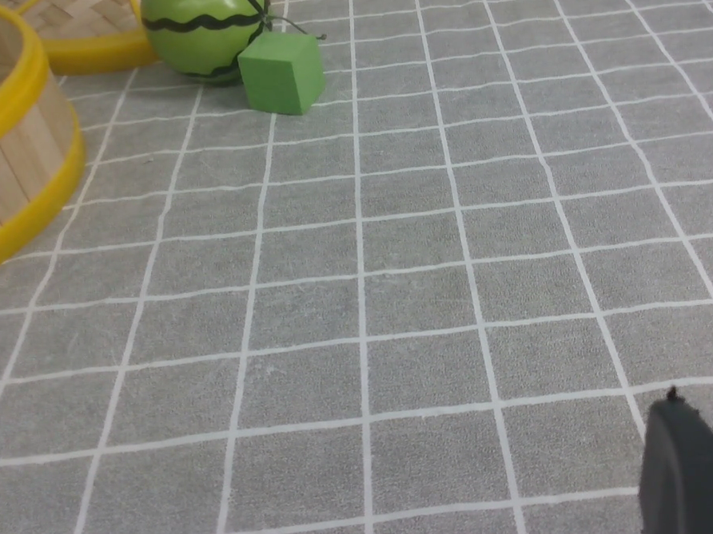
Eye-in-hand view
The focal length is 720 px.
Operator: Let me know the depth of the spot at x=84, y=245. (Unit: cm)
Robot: 36.3cm
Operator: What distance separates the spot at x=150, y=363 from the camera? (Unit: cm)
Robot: 30.0cm
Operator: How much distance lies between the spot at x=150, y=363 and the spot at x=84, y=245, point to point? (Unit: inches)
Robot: 3.7in
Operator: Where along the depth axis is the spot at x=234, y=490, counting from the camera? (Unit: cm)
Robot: 25.1cm
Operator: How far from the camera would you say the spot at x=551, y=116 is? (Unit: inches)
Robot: 15.8in
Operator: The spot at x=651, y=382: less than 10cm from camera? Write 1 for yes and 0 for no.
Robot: 0
